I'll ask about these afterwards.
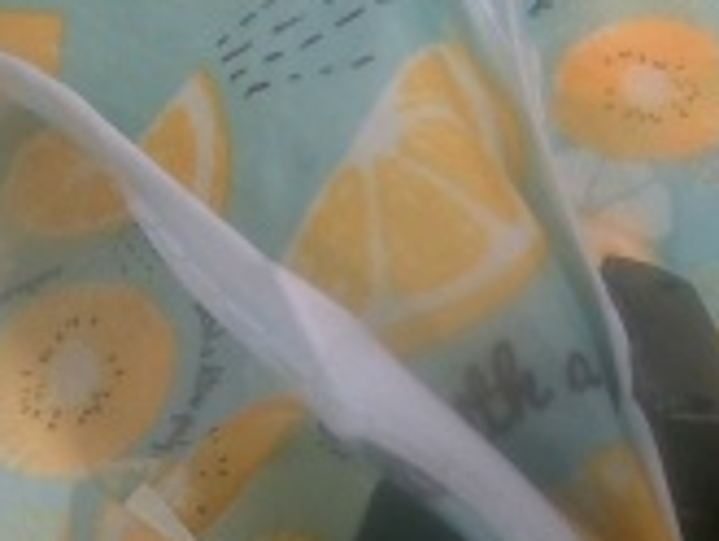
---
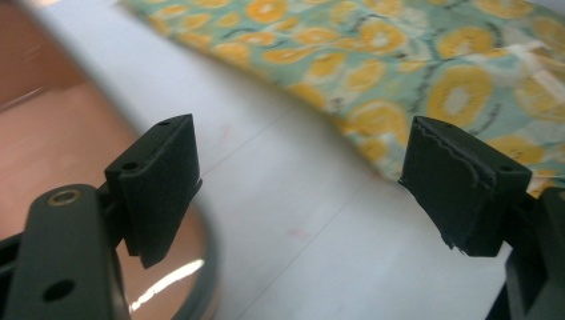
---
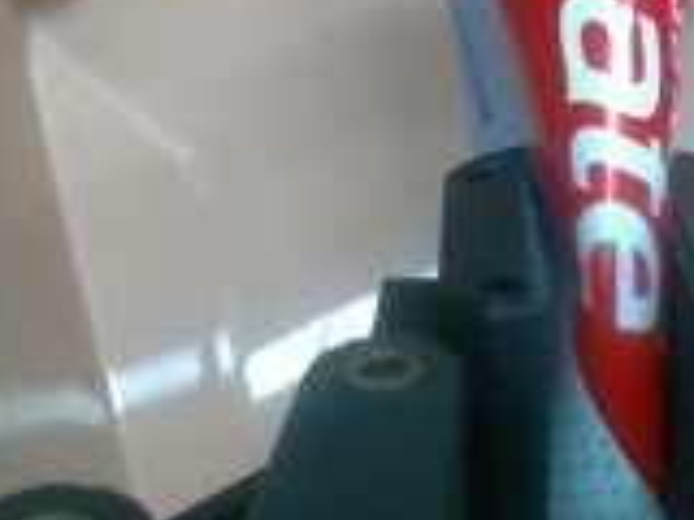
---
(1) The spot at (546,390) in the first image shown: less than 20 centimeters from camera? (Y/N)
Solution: Y.
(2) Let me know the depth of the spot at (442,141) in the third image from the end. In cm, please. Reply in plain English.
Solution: In camera coordinates, the spot at (442,141) in the third image from the end has a depth of 9.6 centimeters.
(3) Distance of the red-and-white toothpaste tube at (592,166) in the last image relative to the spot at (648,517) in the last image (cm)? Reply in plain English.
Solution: The distance from the spot at (648,517) in the last image to the red-and-white toothpaste tube at (592,166) in the last image is 3.5 centimeters.
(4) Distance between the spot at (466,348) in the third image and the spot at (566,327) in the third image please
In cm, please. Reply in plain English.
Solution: As the crow flies, the spot at (466,348) in the third image to the spot at (566,327) in the third image is 1.3 centimeters.
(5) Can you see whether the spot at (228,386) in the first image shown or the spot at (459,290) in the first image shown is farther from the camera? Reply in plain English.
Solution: Between the spot at (228,386) in the first image shown and the spot at (459,290) in the first image shown, the more distant from the lens is the spot at (228,386) in the first image shown.
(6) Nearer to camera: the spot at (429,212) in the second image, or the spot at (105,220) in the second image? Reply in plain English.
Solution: Checking the spot at (429,212) in the second image against the spot at (105,220) in the second image, the one with less depth is the spot at (105,220) in the second image.
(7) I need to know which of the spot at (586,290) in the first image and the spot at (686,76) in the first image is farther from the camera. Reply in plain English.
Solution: Of the spot at (586,290) in the first image and the spot at (686,76) in the first image, the more remote from the camera is the spot at (686,76) in the first image.
